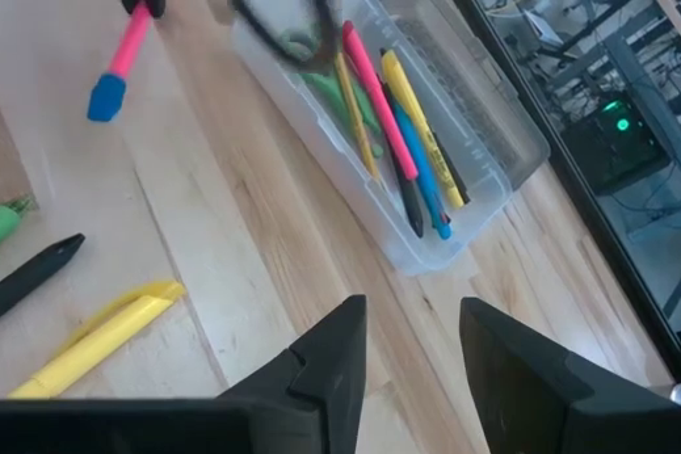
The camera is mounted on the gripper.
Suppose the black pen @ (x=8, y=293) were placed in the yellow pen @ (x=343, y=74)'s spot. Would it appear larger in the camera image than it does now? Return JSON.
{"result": "no"}

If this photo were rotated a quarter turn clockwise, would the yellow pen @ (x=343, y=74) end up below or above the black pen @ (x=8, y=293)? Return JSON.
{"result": "below"}

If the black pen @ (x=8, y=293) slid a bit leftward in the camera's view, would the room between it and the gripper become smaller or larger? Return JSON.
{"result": "larger"}

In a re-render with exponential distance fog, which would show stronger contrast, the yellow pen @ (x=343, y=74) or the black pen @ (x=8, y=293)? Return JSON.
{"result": "the black pen"}

